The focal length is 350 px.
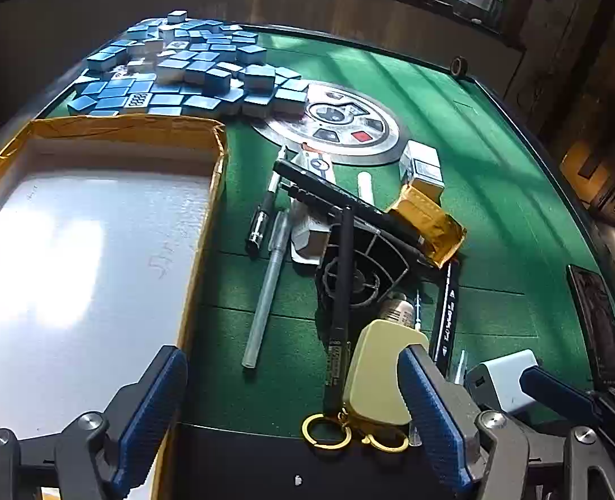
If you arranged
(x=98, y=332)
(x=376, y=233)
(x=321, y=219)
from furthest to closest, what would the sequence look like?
(x=321, y=219), (x=376, y=233), (x=98, y=332)

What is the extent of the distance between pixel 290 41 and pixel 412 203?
21.81 inches

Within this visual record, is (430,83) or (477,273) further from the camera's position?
(430,83)

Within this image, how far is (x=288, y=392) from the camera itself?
208 mm

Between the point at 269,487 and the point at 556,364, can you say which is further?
the point at 556,364

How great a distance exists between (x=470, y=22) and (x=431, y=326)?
1549 mm

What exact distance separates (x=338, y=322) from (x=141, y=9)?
1567 millimetres

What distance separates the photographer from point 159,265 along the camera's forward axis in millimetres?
237

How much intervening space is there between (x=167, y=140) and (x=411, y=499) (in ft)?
1.16

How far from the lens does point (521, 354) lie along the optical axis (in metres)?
0.22

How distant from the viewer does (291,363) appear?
22.1 cm

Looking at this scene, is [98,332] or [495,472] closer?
[495,472]

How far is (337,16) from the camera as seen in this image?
1235 millimetres

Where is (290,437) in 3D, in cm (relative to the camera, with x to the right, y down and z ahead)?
(-0.9, 11.2, 18.8)

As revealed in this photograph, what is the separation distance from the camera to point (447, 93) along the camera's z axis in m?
0.64

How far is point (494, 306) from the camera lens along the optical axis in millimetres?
287

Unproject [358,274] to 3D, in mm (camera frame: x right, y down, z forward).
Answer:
(35, 17, 242)

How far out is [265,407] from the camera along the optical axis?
7.81 inches

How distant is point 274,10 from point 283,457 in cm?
152.8

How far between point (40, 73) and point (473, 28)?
2.06 metres

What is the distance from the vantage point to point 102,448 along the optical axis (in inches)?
2.52

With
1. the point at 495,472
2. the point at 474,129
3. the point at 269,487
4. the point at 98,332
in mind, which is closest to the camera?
the point at 495,472

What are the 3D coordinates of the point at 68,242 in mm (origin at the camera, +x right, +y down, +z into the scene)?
(-190, -7, 231)
